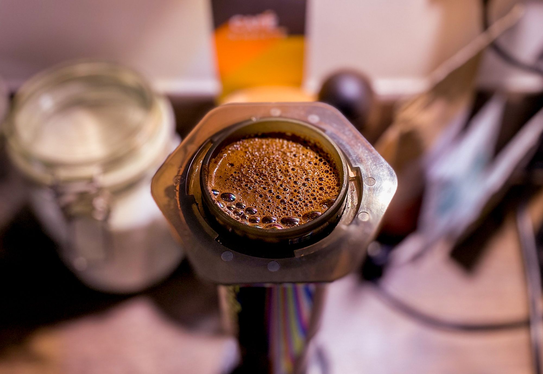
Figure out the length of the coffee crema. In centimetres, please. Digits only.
5.9
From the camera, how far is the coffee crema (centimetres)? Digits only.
31.4
